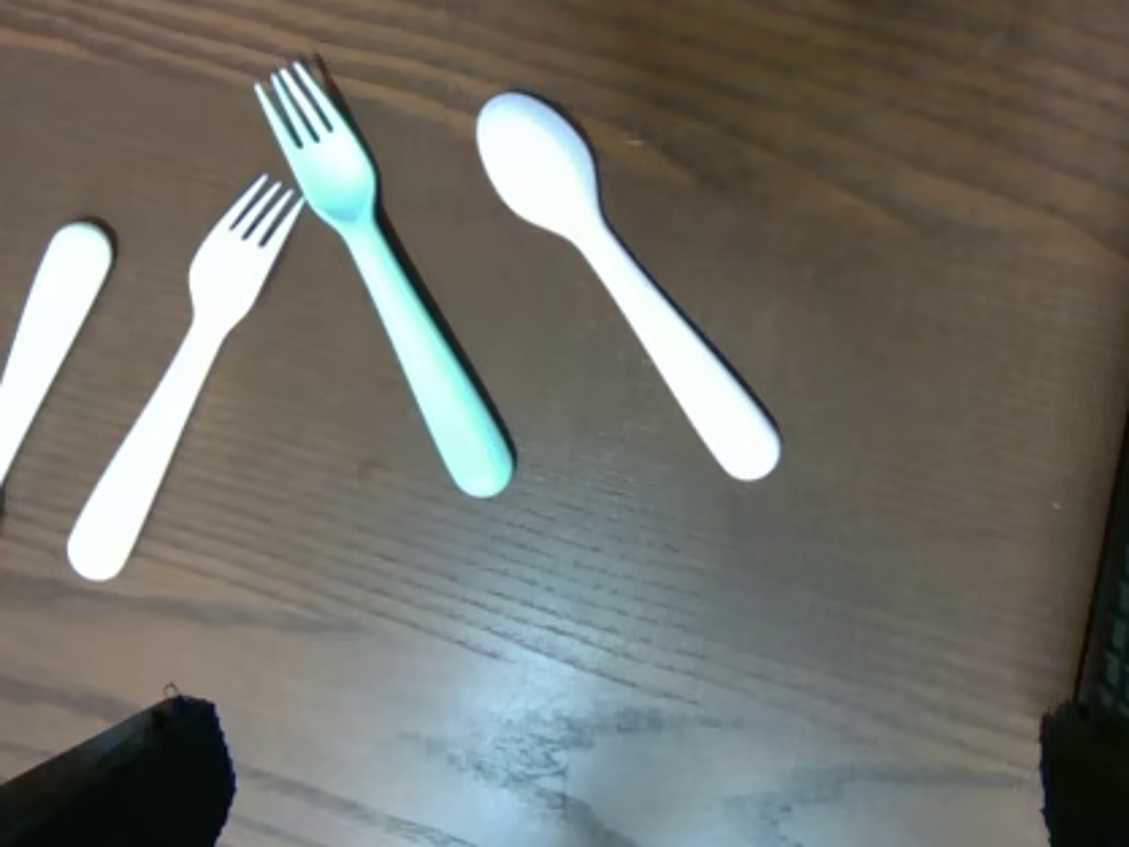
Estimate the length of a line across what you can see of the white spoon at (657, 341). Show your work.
Actual span ≈ 15.9 cm
Endpoints: (494, 98), (749, 478)
Span in pixels = √((749 − 494)² + (478 − 98)²) = 458 px
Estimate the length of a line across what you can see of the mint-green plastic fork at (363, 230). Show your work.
Actual span ≈ 16.6 cm
Endpoints: (282, 67), (494, 491)
Span in pixels = √((494 − 282)² + (491 − 67)²) = 474 px
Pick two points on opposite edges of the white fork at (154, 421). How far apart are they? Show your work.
Actual span ≈ 16.0 cm
Endpoints: (79, 573), (271, 185)
Span in pixels = √((271 − 79)² + (573 − 185)²) = 433 px
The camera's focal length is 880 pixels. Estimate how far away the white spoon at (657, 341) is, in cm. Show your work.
Distance from the camera = focal length × actual span ÷ span in pixels = 880 × 15.9 ÷ 458 = 30.6 cm
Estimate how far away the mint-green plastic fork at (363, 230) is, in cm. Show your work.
Distance from the camera = focal length × actual span ÷ span in pixels = 880 × 16.6 ÷ 474 = 30.8 cm
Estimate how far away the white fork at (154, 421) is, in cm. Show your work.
Distance from the camera = focal length × actual span ÷ span in pixels = 880 × 16.0 ÷ 433 = 32.5 cm
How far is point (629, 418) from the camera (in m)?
0.312
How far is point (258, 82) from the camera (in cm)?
30.9
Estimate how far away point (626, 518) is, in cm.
31.4
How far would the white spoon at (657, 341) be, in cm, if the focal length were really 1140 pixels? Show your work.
Distance from the camera = focal length × actual span ÷ span in pixels = 1140 × 15.9 ÷ 458 = 39.6 cm
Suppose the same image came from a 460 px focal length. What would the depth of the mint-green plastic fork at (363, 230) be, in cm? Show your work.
Distance from the camera = focal length × actual span ÷ span in pixels = 460 × 16.6 ÷ 474 = 16.1 cm
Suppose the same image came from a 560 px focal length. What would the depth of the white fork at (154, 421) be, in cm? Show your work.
Distance from the camera = focal length × actual span ÷ span in pixels = 560 × 16.0 ÷ 433 = 20.7 cm
